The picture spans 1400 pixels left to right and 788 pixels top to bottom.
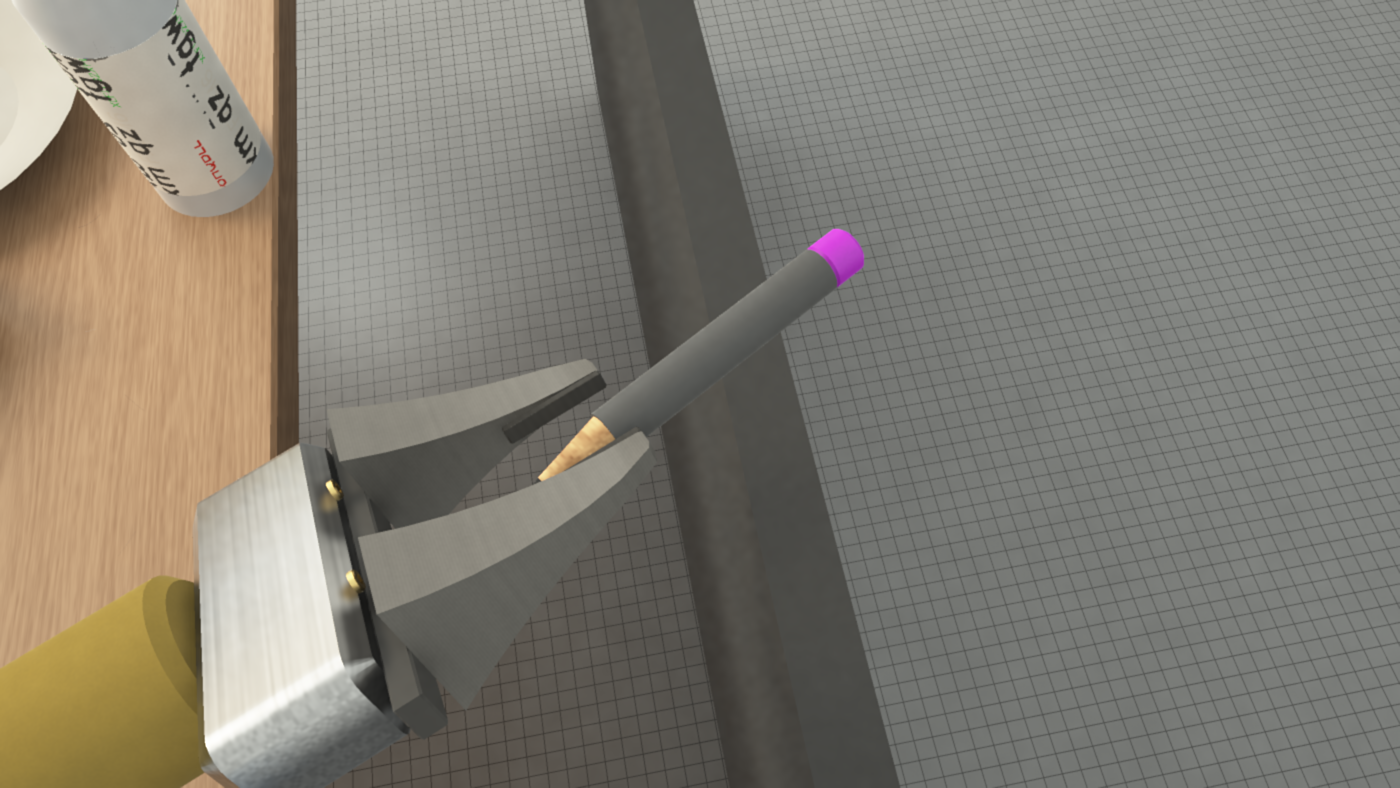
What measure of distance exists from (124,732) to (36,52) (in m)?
0.421

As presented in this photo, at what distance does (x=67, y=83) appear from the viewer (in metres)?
0.472

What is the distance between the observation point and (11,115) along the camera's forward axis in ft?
1.575

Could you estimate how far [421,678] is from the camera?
190 millimetres

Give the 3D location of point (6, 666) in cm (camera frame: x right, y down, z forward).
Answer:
(-14.3, 5.6, 21.2)

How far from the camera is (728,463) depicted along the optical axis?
32.6cm

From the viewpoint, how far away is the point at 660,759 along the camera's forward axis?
36.34 inches

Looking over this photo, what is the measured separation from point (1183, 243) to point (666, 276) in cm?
89.6

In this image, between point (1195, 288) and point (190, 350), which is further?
point (1195, 288)

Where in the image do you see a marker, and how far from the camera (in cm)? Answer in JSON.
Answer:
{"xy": [718, 347], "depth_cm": 23.1}

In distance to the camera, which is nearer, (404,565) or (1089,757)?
(404,565)

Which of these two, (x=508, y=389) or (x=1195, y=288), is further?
(x=1195, y=288)

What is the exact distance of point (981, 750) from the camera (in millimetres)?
921

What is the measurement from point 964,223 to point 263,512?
1.065 meters

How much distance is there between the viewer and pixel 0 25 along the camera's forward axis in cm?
49.7

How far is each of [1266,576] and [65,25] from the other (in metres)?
1.040

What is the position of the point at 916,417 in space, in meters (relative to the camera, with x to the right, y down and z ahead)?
(0.227, 0.025, 1.076)

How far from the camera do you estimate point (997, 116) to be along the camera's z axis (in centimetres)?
126.5
